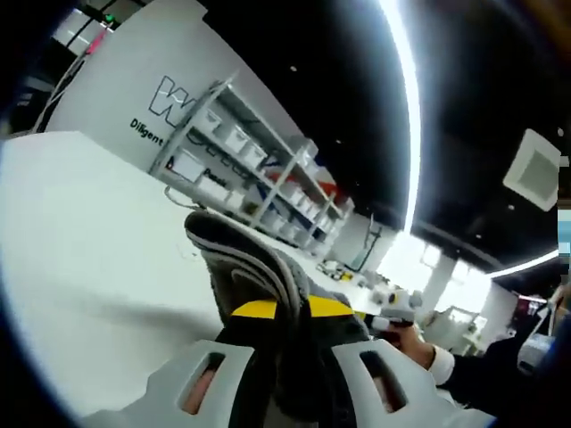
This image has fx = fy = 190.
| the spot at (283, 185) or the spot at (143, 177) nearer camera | spot at (143, 177) |
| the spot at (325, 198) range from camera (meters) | 3.9 |
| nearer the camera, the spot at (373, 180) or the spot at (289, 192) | spot at (289, 192) |
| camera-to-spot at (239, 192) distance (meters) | 2.7 |
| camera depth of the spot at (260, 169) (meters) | 3.0 |
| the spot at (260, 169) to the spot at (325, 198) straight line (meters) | 1.6 |
